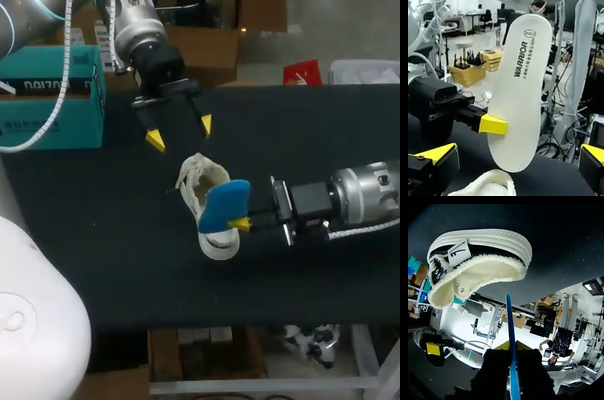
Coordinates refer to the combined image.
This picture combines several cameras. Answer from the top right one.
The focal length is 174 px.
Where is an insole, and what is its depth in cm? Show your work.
Position in the image: (518, 90)
Edges: (492, 89), (541, 96)
Apparent size = sqrt((541 - 492)**2 + (96 - 89)**2) = 49 px
Real size ~ 7.2 cm
Depth = focal length * real size / apparent size = 174 * 7.2 / 49 = 25.6 cm
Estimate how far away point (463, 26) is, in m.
5.659
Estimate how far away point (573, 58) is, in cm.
96.5
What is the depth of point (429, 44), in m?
1.371
